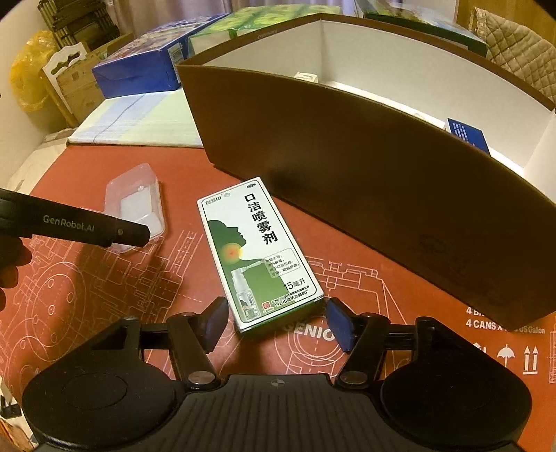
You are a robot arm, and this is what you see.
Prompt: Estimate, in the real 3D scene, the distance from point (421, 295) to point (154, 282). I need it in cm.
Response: approximately 21.4 cm

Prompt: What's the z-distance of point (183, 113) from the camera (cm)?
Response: approximately 33.7 cm

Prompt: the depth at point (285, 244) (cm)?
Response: approximately 15.3 cm

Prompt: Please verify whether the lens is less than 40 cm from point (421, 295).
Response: yep

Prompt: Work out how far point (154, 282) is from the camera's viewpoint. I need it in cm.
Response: approximately 20.0 cm

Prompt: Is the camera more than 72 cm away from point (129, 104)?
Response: nope

